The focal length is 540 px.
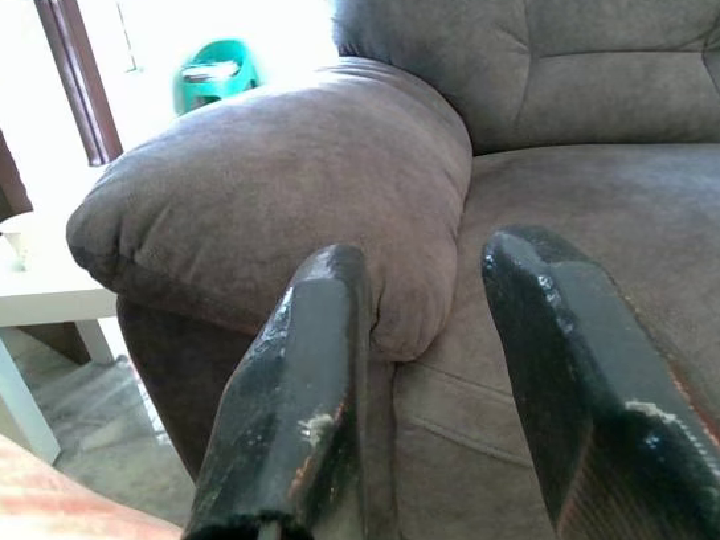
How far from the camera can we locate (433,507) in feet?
1.339

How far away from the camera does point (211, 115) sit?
41.9 cm

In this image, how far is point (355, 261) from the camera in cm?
8.6

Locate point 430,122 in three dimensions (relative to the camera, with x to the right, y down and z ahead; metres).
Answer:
(0.083, -0.172, 0.620)

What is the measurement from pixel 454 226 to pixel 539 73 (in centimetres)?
39.7

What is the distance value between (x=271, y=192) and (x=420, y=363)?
0.166 meters

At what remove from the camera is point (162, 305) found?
1.172ft

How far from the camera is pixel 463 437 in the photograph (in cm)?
38.0

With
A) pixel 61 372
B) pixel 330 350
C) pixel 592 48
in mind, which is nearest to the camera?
pixel 330 350

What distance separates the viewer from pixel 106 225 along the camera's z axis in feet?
1.119

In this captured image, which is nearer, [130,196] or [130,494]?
[130,196]

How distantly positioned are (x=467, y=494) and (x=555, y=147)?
50.5 centimetres

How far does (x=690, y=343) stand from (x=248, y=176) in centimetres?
32.3

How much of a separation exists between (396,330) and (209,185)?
149 mm

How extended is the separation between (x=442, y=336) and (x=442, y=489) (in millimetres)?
114

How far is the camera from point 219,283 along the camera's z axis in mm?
330

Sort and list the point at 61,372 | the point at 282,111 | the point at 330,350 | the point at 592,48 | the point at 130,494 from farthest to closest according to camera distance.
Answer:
the point at 61,372 → the point at 130,494 → the point at 592,48 → the point at 282,111 → the point at 330,350

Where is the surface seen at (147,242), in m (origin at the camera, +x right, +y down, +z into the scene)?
(-0.133, -0.017, 0.335)

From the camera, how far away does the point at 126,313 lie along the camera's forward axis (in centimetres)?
41.4

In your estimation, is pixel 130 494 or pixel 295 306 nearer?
pixel 295 306

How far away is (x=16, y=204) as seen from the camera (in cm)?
95.8

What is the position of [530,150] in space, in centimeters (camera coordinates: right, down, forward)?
(23.7, -16.7, 74.0)

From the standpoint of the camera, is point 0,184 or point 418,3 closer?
point 418,3
